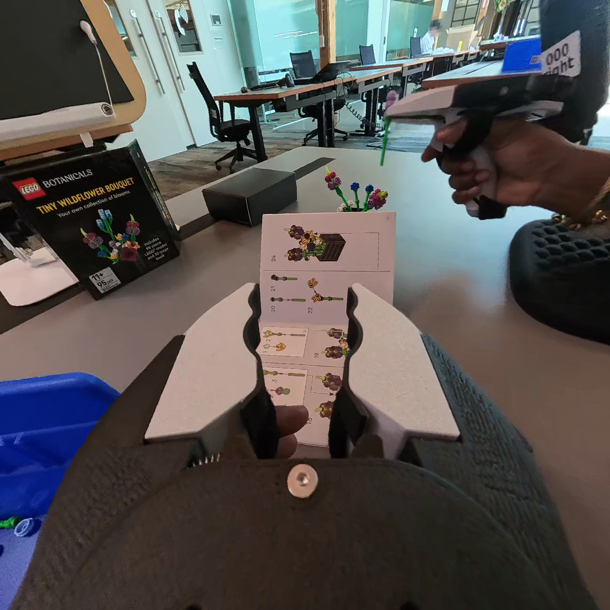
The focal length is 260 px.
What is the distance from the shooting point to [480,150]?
24.4 centimetres

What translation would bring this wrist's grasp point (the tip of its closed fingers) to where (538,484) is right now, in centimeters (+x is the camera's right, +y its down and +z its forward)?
(4.8, 4.6, -9.1)

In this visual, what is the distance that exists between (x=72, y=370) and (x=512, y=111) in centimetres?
44.1

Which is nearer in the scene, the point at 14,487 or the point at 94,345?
the point at 14,487

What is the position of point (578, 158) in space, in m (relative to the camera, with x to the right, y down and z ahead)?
(0.229, -0.123, 0.214)

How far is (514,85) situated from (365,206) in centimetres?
16.2

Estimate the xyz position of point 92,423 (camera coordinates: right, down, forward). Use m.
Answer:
(-0.086, 0.048, 0.104)

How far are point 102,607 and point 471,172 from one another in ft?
1.12

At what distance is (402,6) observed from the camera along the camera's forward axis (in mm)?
4830

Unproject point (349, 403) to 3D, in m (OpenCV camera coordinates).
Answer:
(0.012, 0.027, 0.071)

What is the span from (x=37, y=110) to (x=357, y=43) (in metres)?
6.51

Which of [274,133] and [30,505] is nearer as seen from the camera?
[30,505]

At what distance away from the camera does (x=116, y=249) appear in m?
0.29

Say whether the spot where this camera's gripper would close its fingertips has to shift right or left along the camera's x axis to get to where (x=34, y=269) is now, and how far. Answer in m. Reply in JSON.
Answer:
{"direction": "left", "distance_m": 0.377}

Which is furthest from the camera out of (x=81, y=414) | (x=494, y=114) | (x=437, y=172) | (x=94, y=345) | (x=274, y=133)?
(x=274, y=133)

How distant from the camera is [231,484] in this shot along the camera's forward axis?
0.05 m

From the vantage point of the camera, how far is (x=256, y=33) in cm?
423.6

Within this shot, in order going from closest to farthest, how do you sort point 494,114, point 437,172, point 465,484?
point 465,484
point 494,114
point 437,172

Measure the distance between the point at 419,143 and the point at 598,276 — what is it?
12.613ft

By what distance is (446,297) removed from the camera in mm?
248

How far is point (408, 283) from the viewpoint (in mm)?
267

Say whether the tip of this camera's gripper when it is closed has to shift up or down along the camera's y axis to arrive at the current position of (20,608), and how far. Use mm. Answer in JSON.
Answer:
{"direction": "down", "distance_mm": 56}

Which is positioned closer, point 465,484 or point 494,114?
point 465,484

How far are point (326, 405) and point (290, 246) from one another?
5.41 inches

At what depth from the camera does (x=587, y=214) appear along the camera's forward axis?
0.23 meters

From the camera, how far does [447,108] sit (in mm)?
223

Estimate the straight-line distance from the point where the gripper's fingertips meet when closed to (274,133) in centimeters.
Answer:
550.3
